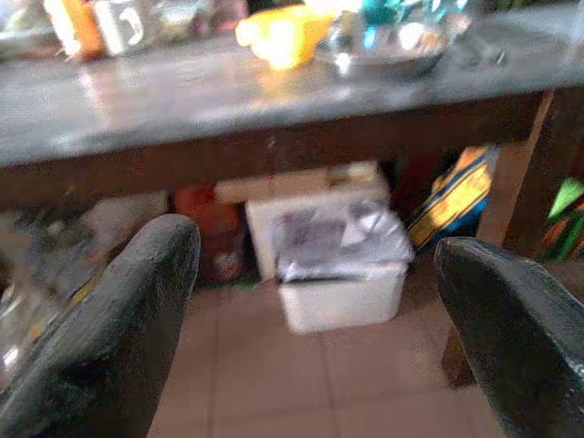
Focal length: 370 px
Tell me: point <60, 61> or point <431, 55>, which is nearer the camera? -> point <431, 55>
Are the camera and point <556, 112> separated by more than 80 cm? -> nope
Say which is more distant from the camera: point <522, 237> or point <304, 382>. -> point <304, 382>
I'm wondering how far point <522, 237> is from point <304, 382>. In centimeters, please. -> 58.6
